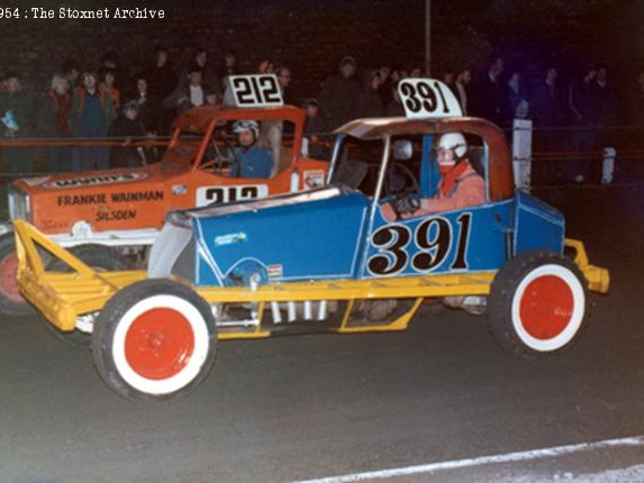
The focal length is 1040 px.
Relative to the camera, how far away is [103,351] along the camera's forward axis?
6.08m

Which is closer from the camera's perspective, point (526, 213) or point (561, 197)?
point (526, 213)

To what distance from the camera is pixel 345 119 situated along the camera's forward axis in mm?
14764

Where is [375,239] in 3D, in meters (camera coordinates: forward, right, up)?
(7.07, 0.36, 0.01)

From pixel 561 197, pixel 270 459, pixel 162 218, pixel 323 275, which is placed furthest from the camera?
pixel 561 197

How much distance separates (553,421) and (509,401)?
0.41 meters

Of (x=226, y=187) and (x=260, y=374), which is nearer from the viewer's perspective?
(x=260, y=374)

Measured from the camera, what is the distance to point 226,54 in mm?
15832

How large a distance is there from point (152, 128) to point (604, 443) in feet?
31.0

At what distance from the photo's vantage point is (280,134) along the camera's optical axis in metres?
9.69

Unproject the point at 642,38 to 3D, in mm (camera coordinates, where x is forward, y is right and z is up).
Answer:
(21520, 6571, 4162)

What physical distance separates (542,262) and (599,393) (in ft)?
3.27

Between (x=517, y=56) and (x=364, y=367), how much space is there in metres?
14.0

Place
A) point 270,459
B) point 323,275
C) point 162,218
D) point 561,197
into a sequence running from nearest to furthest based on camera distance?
point 270,459 < point 323,275 < point 162,218 < point 561,197

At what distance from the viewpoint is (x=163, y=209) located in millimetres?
9223

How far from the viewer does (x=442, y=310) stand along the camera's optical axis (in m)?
8.56

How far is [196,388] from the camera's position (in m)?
6.46

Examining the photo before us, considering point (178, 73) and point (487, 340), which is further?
point (178, 73)

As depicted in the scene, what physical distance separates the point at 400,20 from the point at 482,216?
1238cm

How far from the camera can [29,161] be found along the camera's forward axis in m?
13.8

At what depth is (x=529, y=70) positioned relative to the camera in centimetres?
1997

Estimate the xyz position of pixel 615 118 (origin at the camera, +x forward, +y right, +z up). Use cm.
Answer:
(1878, 525, 220)

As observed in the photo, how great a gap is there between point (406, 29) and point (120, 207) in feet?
36.6
